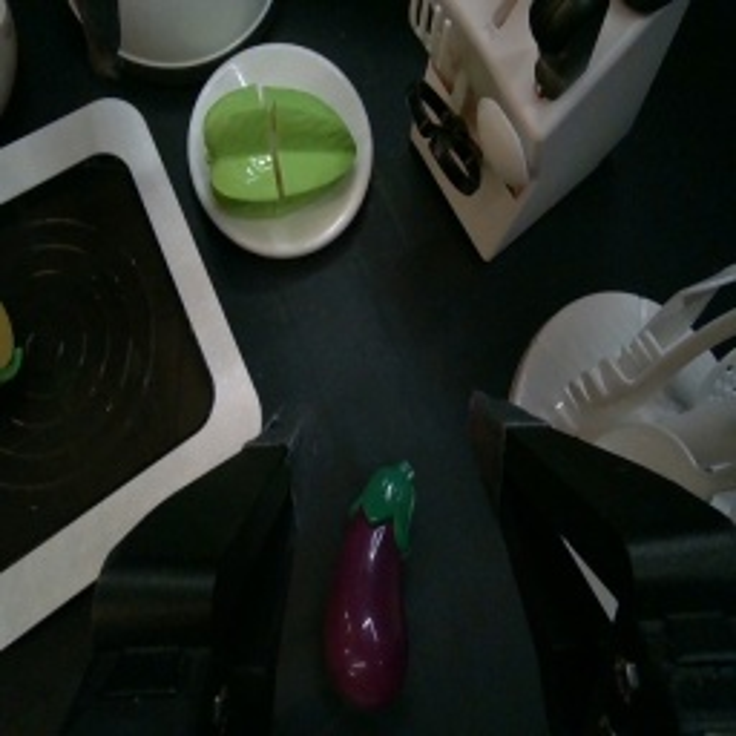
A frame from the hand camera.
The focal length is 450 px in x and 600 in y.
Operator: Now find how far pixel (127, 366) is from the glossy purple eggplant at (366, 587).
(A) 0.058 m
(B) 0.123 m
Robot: (B)
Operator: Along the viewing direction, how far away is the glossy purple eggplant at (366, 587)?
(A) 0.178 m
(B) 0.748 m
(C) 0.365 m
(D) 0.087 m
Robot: (A)
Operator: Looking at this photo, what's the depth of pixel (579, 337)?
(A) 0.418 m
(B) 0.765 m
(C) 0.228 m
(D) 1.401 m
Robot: (C)
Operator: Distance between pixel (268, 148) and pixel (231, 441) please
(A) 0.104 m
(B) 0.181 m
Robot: (A)
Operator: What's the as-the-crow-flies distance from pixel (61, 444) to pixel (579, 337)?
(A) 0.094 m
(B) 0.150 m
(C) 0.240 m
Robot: (C)
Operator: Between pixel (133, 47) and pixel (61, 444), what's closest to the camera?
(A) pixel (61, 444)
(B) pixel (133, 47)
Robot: (A)
